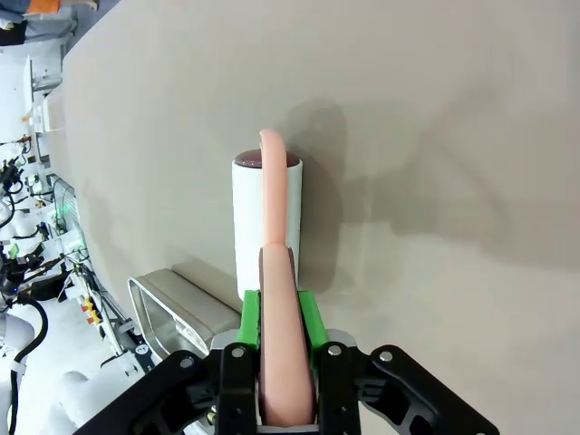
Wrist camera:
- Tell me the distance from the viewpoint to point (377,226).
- 0.192 m.
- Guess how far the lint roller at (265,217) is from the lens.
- 0.169 m.
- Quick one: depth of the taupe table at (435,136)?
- 0.152 m.
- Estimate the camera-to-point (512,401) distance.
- 0.155 m.
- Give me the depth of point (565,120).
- 0.105 m.
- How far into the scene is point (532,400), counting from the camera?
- 0.145 m.
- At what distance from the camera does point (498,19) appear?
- 0.109 m.
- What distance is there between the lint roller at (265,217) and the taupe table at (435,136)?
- 0.097 m.
